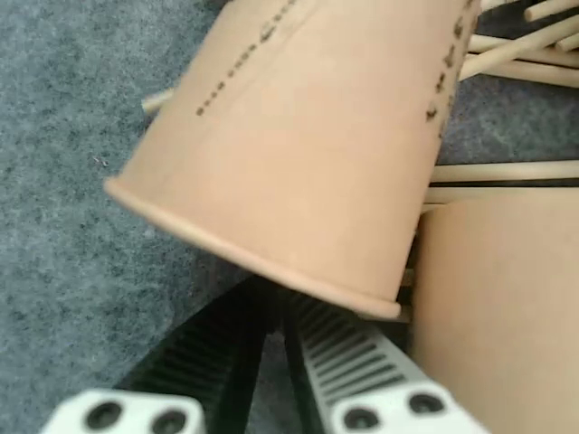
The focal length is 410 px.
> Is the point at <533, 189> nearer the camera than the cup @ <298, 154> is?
No.
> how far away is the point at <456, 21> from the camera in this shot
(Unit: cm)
~8.3 centimeters.
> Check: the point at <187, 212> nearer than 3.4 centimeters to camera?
No.
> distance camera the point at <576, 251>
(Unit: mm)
~71 millimeters.
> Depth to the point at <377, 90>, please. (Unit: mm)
~76 millimeters.
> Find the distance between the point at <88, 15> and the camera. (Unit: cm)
~15.7 centimeters.
